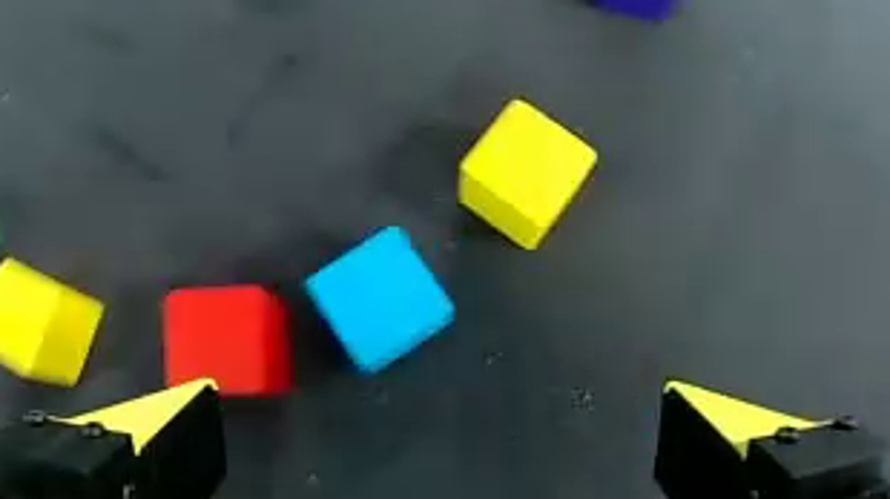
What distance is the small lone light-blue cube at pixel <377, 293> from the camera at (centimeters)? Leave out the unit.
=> 16.3
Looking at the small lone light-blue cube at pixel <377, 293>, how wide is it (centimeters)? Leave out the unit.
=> 3.2
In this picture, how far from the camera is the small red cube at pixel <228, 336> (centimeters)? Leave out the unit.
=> 15.9
